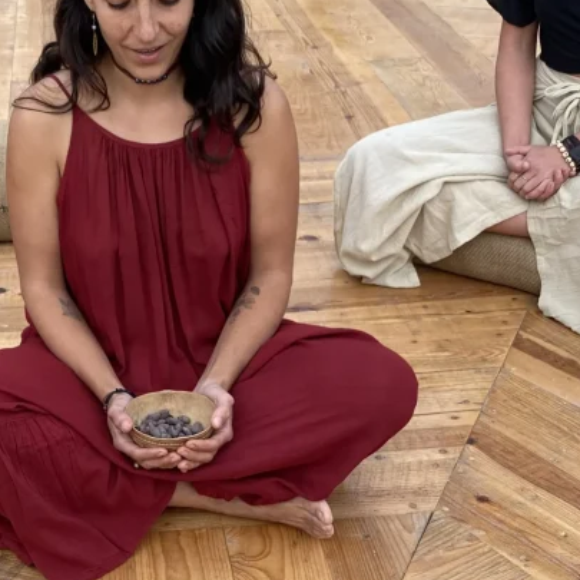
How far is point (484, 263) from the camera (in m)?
3.00
